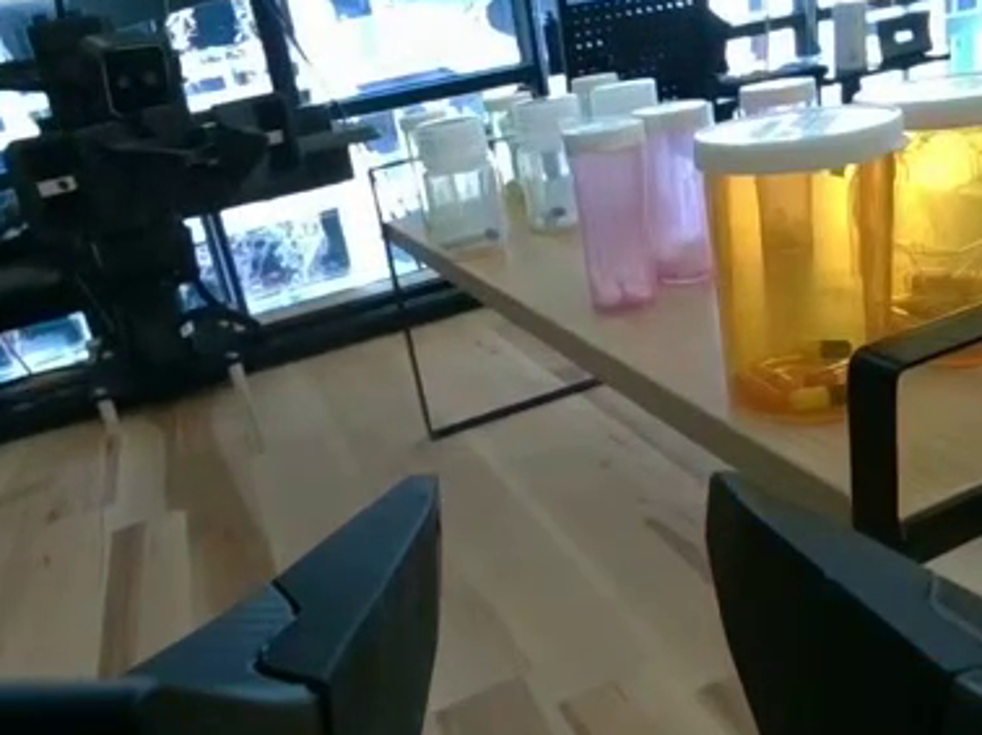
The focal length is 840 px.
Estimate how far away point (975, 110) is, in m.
0.191
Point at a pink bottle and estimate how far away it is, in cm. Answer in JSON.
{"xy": [604, 141], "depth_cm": 26.6}
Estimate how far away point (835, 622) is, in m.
0.073
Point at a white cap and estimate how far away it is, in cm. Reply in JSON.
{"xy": [817, 138], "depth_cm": 17.7}
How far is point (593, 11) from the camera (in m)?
2.449
